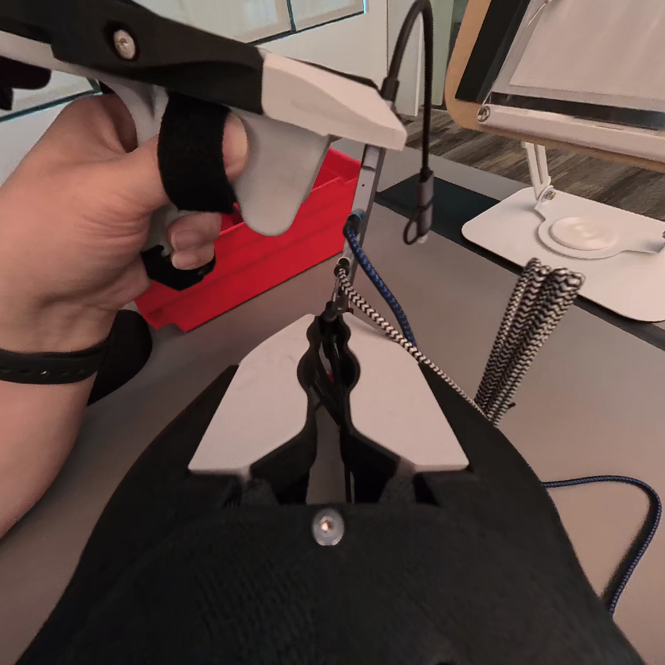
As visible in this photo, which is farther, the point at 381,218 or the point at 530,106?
the point at 381,218

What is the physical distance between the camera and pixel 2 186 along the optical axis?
0.357 ft

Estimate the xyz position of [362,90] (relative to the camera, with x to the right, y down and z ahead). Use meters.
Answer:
(0.010, -0.084, 0.097)

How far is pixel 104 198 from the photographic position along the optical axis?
10.2 cm

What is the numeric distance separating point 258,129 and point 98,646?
0.13 meters

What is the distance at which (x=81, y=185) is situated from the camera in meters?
0.10

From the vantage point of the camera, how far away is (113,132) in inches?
4.63

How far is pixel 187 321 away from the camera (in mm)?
332

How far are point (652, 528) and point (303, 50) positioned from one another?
3.31 metres

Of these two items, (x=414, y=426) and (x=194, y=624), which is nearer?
(x=194, y=624)

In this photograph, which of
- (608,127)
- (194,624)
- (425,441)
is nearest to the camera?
(194,624)

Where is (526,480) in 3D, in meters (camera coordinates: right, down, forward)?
(0.043, 0.033, 0.061)

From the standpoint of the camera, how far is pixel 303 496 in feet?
0.71

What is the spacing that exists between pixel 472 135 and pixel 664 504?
9.456 feet

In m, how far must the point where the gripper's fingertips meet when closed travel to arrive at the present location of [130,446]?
0.25

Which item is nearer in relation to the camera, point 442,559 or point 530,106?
point 442,559

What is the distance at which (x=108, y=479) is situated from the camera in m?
0.25

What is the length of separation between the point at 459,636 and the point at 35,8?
162 mm

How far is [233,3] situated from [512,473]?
10.368 ft

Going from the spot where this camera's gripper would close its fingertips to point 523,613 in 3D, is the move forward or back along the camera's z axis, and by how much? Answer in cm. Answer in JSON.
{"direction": "back", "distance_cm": 10.4}

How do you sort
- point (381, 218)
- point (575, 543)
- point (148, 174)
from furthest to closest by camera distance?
point (381, 218) > point (575, 543) > point (148, 174)

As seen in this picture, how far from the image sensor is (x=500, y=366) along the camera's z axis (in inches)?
5.02

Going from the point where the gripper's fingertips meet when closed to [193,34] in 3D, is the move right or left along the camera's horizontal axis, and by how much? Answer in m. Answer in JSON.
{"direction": "left", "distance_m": 0.037}

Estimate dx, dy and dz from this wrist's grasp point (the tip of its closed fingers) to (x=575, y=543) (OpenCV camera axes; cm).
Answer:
(15.4, 14.0, 3.0)

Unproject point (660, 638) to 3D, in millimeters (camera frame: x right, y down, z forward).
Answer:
(174, 162, 148)

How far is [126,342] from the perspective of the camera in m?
0.33

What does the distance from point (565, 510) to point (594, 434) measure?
63 mm
